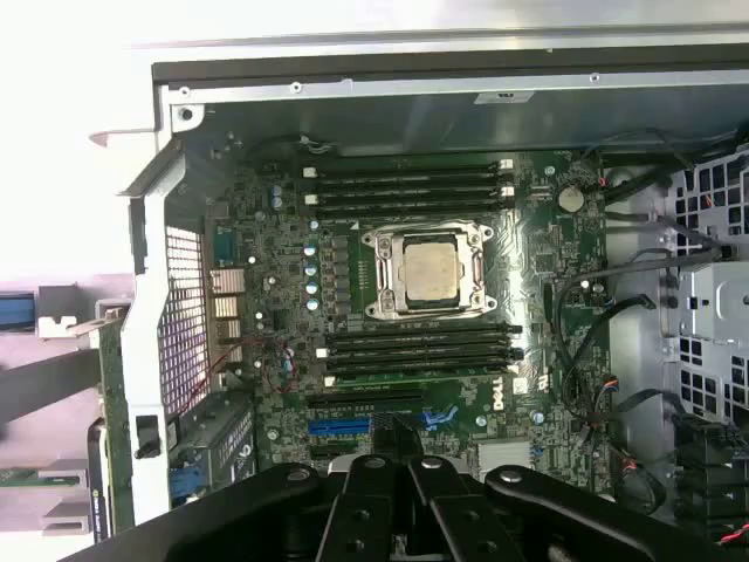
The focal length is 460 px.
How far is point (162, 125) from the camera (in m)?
0.20
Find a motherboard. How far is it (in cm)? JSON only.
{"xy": [383, 283], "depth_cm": 35.4}
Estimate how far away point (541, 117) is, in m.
0.28
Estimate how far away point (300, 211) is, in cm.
35.1
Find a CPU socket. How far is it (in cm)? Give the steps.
Position in the image: (430, 264)
Endpoints: (377, 273), (483, 268)
Apparent size = √((483 − 377)² + (273 − 268)²) = 106 px
Physical size ≈ 8.2 cm
Depth = focal length × physical size / apparent size = 460 × 8.2 / 106 = 35.6 cm
